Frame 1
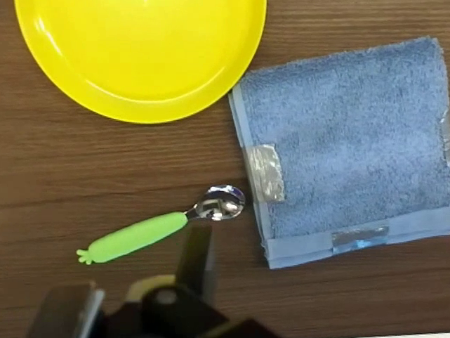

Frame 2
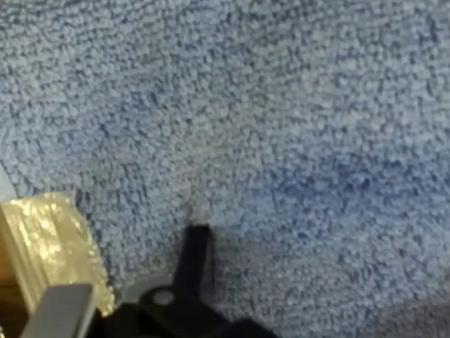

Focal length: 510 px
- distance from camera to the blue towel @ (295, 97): 154 millimetres
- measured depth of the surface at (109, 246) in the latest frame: 173 millimetres
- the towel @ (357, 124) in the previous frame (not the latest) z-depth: 421 millimetres
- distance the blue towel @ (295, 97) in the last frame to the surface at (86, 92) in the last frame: 63 millimetres
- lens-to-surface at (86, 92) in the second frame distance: 160 millimetres
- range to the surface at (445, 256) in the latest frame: 158 millimetres
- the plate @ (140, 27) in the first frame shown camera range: 420 millimetres
